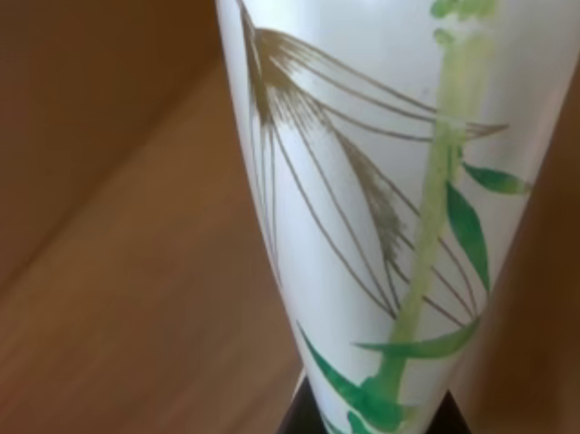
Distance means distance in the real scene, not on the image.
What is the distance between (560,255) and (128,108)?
10.41 inches

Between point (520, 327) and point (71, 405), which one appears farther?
point (71, 405)

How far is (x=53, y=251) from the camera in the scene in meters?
0.393

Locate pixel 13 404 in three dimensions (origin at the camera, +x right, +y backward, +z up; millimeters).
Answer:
(-162, -383, -111)

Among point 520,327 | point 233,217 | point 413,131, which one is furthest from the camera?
point 233,217

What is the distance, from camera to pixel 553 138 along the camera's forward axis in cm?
28.8

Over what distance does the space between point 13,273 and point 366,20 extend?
39.3 cm

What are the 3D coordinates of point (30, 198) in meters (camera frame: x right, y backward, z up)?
(-0.156, -0.384, 0.012)

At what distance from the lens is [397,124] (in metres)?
0.059

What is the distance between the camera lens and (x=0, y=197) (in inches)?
14.69

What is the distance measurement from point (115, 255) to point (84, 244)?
2.4 cm

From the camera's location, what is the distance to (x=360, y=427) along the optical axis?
69 millimetres

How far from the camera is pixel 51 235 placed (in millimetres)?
396

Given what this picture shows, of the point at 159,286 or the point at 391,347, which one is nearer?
the point at 391,347

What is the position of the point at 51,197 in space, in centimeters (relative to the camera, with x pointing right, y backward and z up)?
(-14.6, -39.0, 1.3)

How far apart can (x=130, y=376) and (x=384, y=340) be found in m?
0.317

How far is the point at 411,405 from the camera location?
2.66 inches

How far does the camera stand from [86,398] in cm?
36.5

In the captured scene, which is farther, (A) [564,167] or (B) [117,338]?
(B) [117,338]

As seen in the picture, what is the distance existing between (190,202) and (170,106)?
66 mm

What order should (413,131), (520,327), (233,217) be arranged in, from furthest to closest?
1. (233,217)
2. (520,327)
3. (413,131)

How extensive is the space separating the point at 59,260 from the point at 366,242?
14.18 inches

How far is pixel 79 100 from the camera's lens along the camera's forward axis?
35.5 centimetres
